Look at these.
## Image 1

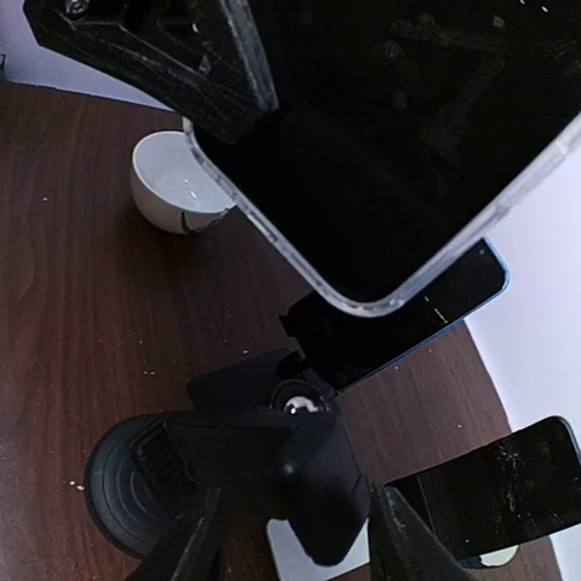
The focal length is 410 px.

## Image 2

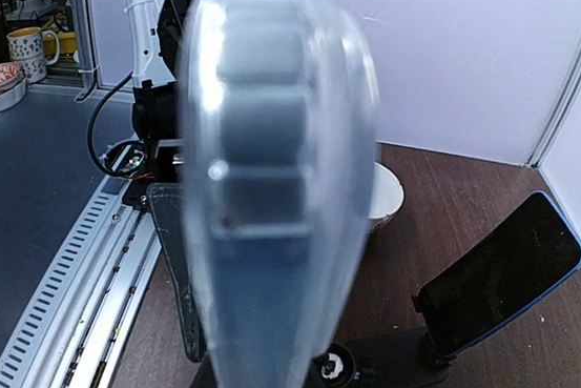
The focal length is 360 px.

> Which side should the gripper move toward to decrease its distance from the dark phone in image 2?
right
